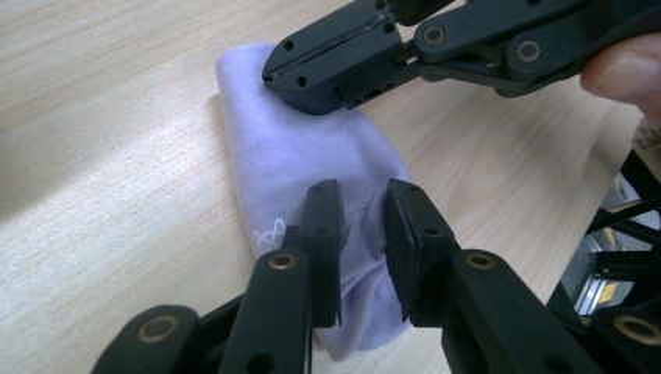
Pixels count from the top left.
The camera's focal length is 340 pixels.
[request] I'm wondering how far the lavender sock near (312,167) is from the spot at (217,24).
a. 42 centimeters b. 14 centimeters c. 8 centimeters d. 24 centimeters
[reply] c.
[request] I'm wondering how far the spot at (28,24) is from the spot at (597,21).
a. 7 centimeters b. 16 centimeters
[reply] b.
[request] I'm wondering how far the spot at (17,89) is from the spot at (114,162). A rough figure will do.
[reply] 3 centimeters
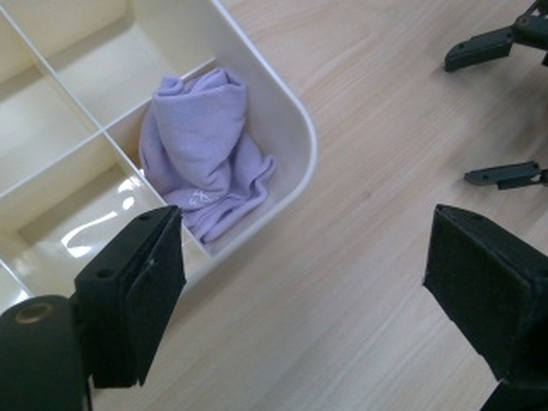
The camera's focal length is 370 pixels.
[request] I'm wondering how far the purple cloth near (202,151) is from the spot at (500,136).
a. 23 centimeters b. 16 centimeters
[reply] a.
[request] I'm wondering how far the spot at (245,393) is from the spot at (254,110).
a. 7 centimeters b. 14 centimeters
[reply] b.
[request] I'm wondering how far the spot at (303,268) is from the spot at (29,257).
a. 21 centimeters b. 32 centimeters c. 50 centimeters d. 14 centimeters
[reply] d.
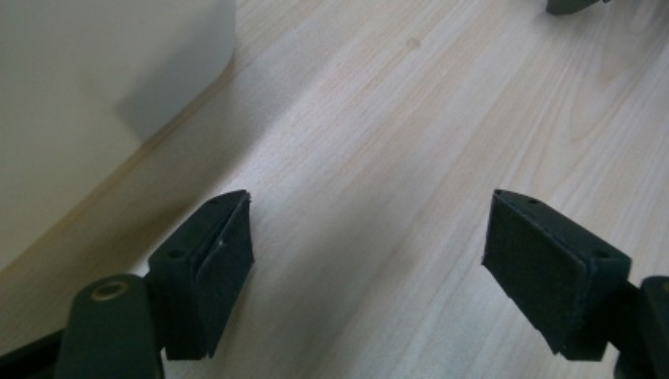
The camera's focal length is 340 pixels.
[request] I'm wondering how far the spot at (594,150) is from the spot at (340,242).
a. 43 centimeters b. 13 centimeters c. 24 centimeters d. 7 centimeters
[reply] b.
[request] I'm wondering how far the box wall near (95,101) is from the spot at (456,35).
a. 28 centimeters b. 7 centimeters c. 14 centimeters
[reply] c.
[request] I'm wondering how far the spot at (63,79) is from the spot at (510,168).
a. 25 centimeters b. 15 centimeters
[reply] b.
